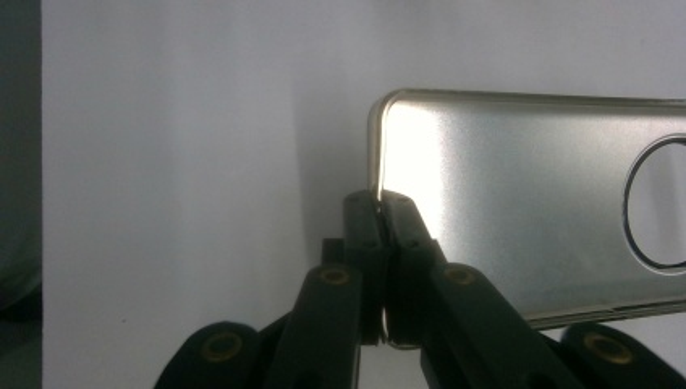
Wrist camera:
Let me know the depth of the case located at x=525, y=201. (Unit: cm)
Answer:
11.4 cm.
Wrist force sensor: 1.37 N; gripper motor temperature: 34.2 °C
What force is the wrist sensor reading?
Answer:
1.37 N
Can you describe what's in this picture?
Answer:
A black robot gripper is at the edge of a silvery, phone-case-like object lying on a plain white surface.
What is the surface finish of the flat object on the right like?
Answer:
Smooth with a slight metallic sheen
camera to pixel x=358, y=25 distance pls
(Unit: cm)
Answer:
15.1 cm.
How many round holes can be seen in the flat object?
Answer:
There is one round hole in view.
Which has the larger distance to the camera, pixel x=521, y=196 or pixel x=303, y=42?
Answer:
Pixel x=303, y=42.
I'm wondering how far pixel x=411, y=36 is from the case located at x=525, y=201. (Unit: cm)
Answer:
9.1 cm.
